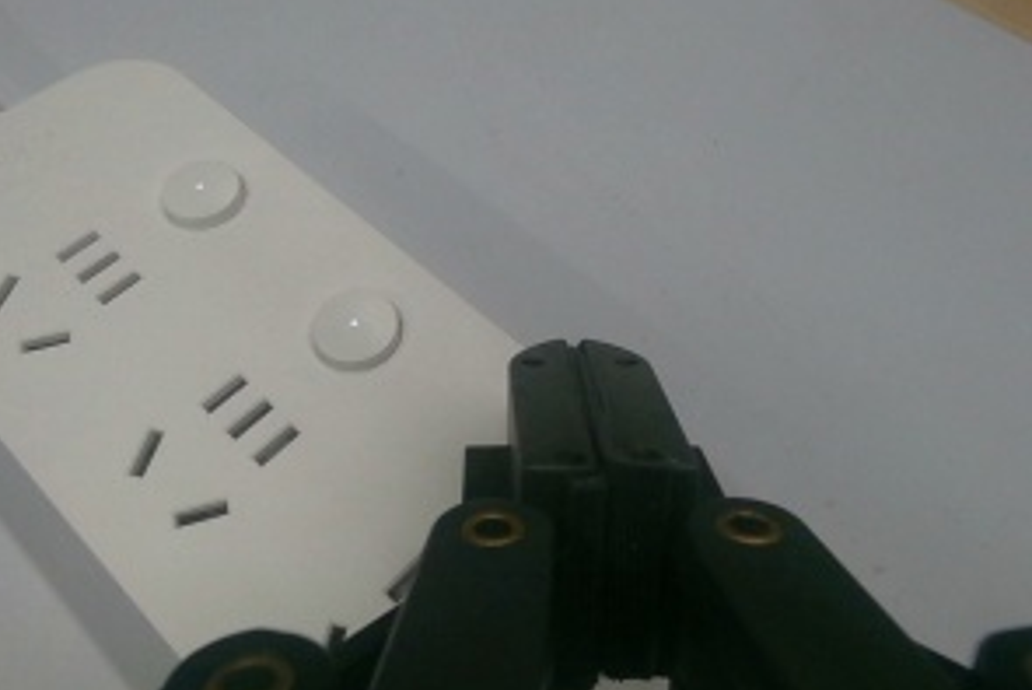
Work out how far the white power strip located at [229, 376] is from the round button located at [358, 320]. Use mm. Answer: Roughly 22 mm
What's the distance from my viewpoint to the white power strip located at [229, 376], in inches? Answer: Roughly 4.6 in
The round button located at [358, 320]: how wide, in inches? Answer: Roughly 0.5 in
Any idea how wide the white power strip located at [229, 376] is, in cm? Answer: Roughly 6.4 cm
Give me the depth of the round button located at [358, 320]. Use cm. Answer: Roughly 12.1 cm
